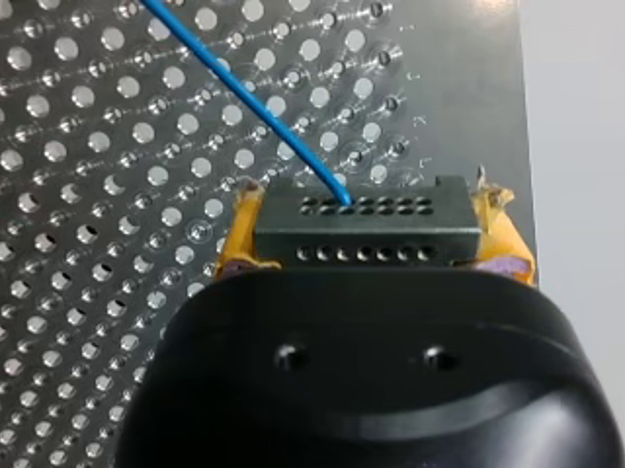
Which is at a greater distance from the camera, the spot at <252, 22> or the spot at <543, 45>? the spot at <543, 45>
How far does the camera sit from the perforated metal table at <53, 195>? 0.278 m
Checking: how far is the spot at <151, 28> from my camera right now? 0.253 m
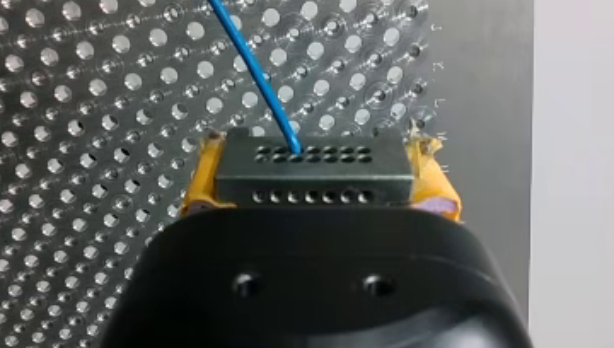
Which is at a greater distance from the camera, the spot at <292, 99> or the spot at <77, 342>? the spot at <77, 342>
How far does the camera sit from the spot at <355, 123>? 0.289 m
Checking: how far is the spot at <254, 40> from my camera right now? 0.270 m
